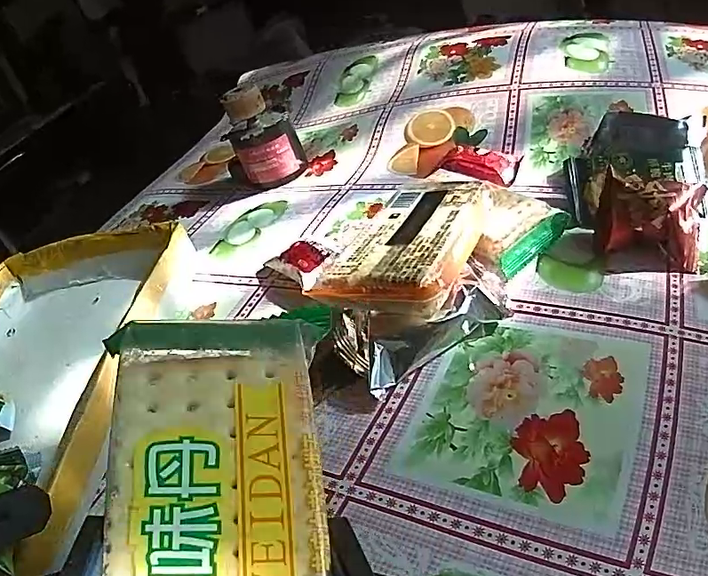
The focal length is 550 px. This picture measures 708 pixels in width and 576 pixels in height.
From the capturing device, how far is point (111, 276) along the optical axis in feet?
1.35

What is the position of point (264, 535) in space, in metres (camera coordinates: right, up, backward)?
(-0.016, -0.047, -0.095)

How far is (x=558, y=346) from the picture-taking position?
0.24 metres

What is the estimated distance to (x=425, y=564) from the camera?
0.18 m

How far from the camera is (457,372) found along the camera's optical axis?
0.817ft

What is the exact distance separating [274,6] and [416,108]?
232.4 centimetres

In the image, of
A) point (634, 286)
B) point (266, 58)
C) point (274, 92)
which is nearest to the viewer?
point (634, 286)

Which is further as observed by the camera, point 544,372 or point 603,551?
point 544,372

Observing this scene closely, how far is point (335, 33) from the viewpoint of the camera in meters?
2.41

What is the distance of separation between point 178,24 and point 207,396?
9.776 feet

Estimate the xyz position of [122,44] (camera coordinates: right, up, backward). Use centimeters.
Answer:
(-120.2, 144.4, -270.6)

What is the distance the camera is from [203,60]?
2.70 m

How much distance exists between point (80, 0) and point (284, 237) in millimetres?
3074

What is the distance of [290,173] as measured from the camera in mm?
470

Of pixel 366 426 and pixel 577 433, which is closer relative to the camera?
pixel 577 433

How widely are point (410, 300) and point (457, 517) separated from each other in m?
0.09

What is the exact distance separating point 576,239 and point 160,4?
2894mm

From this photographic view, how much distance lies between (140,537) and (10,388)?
0.32 meters

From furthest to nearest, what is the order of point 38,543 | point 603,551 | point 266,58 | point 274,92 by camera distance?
point 266,58, point 274,92, point 38,543, point 603,551

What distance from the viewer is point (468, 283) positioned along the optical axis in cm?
25.8

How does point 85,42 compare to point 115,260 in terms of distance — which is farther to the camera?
point 85,42

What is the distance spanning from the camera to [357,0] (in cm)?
229.0

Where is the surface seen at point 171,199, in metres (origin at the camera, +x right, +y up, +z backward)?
(-0.174, 0.091, -0.514)
